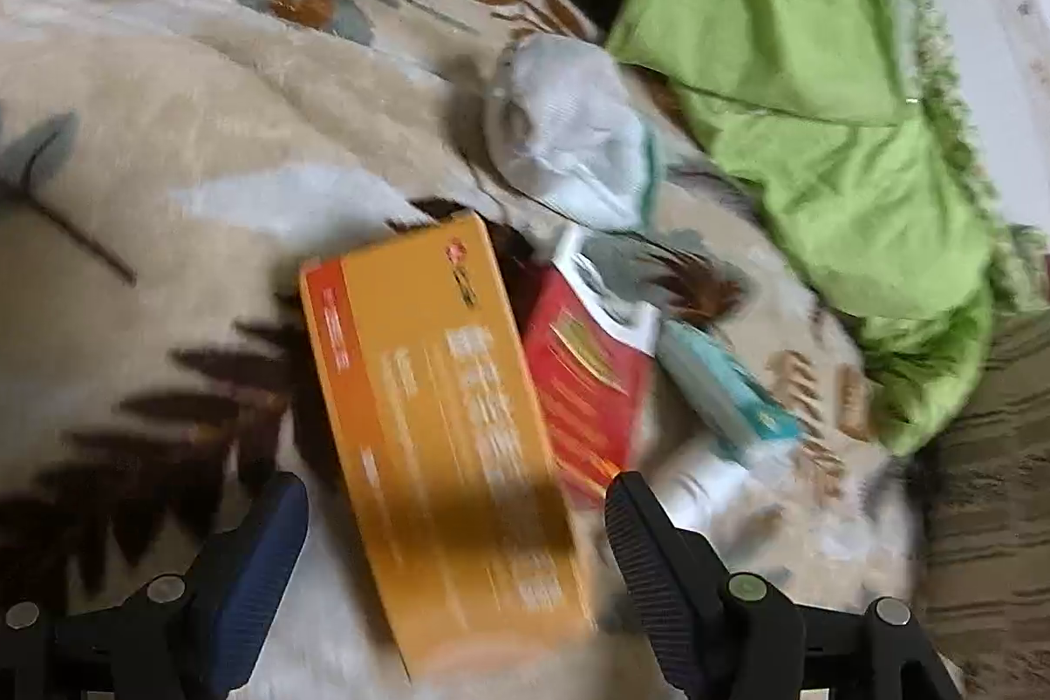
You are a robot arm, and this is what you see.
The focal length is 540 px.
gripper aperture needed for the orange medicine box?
~1.8 inches

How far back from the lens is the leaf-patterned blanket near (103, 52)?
~4.7 inches

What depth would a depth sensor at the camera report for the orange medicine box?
~4.6 inches

